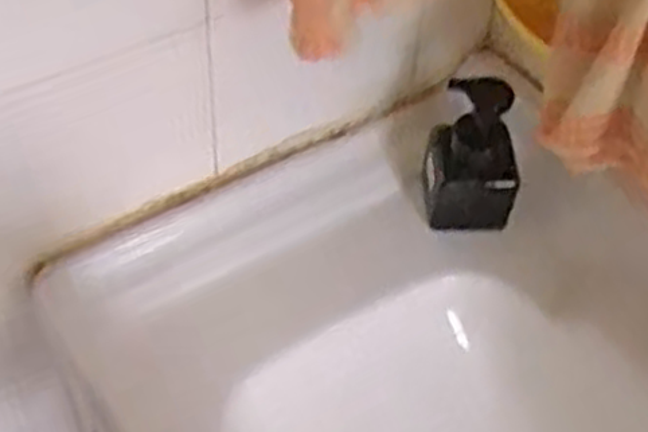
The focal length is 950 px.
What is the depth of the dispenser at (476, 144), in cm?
77.2
